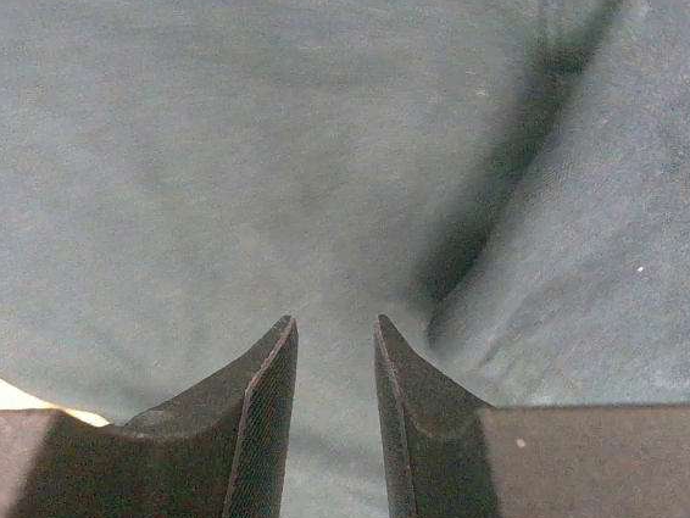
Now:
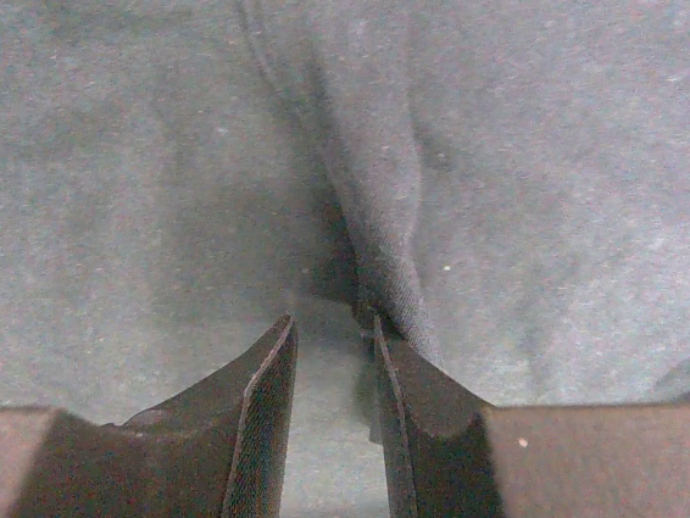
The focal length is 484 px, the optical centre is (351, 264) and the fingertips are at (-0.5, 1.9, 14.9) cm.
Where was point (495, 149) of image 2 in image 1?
out of view
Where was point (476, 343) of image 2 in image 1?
[642, 348]
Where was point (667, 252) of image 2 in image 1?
out of view
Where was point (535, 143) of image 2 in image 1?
out of view
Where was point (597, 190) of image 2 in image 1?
out of view
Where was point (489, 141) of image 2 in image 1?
out of view
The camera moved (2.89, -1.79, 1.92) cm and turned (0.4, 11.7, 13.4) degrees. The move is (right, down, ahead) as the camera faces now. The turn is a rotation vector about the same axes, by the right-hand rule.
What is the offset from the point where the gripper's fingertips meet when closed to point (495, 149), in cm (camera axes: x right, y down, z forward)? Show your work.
In image 1: out of view, so can't triangulate
Depth ≈ 13.7 cm
Right of the camera = (x - centre x) × depth / focal length = (495 - 351) × 13.7 / 484 = 4.1 cm
Down from the camera = (y - centre y) × depth / focal length = (149 - 264) × 13.7 / 484 = -3.3 cm
Offset = (right, down, depth) - fingertips = (4.1, -3.3, 13.7) - (-0.5, 1.9, 14.9) = (4.6, -5.2, -1.2) cm
Between the fingers? no
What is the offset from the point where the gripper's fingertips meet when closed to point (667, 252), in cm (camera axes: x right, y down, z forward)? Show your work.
In image 1: out of view, so can't triangulate
Depth ≈ 16.9 cm
Right of the camera ≈ 11.2 cm
Down from the camera ≈ -0.4 cm
Offset = (right, down, depth) - fingertips = (11.2, -0.4, 16.9) - (-0.5, 1.9, 14.9) = (11.7, -2.3, 2.0) cm
Between the fingers? no
